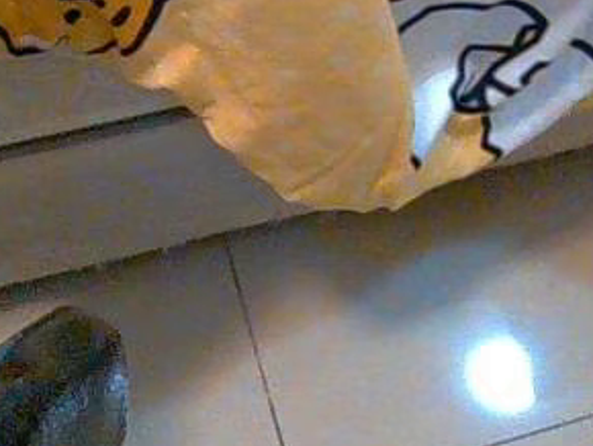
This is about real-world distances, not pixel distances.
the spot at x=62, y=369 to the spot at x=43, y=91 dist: 38.9cm
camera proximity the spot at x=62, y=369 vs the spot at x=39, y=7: The spot at x=62, y=369
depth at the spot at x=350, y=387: 72.3cm
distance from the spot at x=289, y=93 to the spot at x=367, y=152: 7.0cm
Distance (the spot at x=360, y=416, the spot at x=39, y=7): 46.3cm
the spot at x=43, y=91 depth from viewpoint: 44.5cm
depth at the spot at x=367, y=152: 44.3cm
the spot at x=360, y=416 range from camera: 71.5cm
